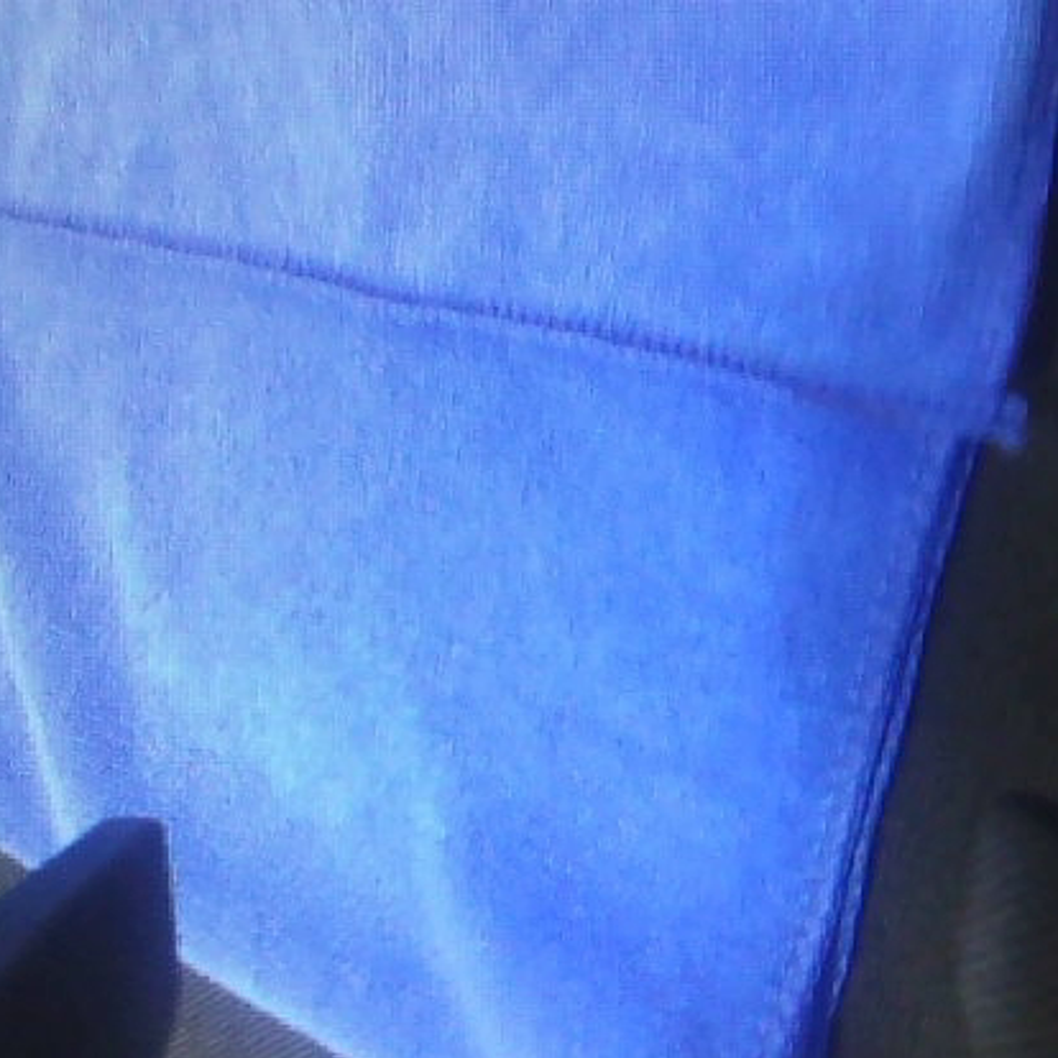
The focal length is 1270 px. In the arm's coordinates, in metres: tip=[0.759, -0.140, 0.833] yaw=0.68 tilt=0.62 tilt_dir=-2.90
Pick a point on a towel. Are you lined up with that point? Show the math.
Towel: at (405, 512)
Where the gripper would land, going straight down: (831, 738)
Error right in the image ≈ -0.075 m
Error up in the image ≈ 0.030 m
Image right, in the arm's axes = (cos(yaw), sin(yaw)) = (cos(0.68), sin(0.68)) = (0.778, 0.629)
Image up, in the arm's axes = (-sin(yaw), cos(yaw)) = (-0.629, 0.778)
Move = error right × image right + error up × image up = -0.075 × (0.778, 0.629) + 0.030 × (-0.629, 0.778) = (-0.077, -0.024) m
Target = tip + move = (0.759, -0.140) + (-0.077, -0.024) = (0.682, -0.164) m
Length of the move = √((-0.077)² + (-0.024)²) = 0.081 m
Lined up (within 0.02 m)? 0.081 ≥ 0.02, so no
